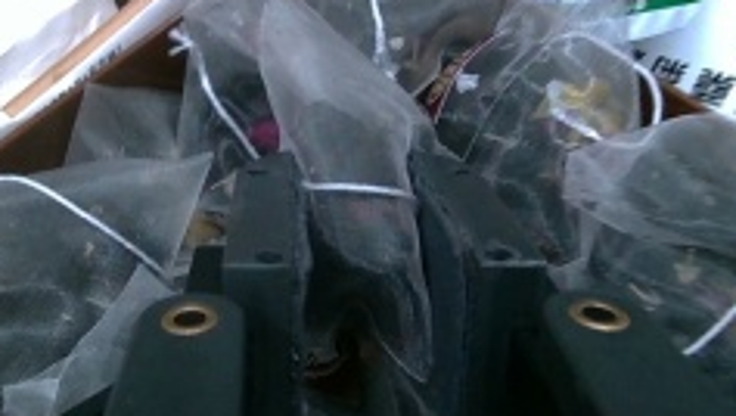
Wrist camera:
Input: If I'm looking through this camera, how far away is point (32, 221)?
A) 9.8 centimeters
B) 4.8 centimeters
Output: A) 9.8 centimeters
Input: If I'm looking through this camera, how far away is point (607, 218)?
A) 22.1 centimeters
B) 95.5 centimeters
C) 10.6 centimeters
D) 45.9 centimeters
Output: C) 10.6 centimeters
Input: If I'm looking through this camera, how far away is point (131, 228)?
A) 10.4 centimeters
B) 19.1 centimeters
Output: A) 10.4 centimeters
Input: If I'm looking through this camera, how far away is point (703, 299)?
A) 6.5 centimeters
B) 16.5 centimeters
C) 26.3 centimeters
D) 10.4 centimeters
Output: D) 10.4 centimeters
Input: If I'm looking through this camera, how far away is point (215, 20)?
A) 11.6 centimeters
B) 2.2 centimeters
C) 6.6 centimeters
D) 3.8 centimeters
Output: A) 11.6 centimeters
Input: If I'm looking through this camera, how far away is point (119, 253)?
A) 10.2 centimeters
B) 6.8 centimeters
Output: A) 10.2 centimeters
